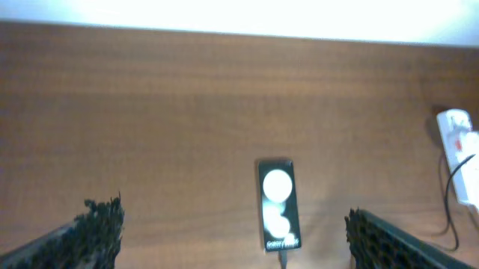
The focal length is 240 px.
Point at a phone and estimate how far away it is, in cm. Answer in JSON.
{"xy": [278, 205], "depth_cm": 45.5}
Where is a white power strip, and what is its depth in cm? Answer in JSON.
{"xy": [459, 137], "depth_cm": 50.9}
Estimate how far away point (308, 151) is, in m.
0.498
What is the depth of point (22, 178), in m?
0.401
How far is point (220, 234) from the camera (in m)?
0.431
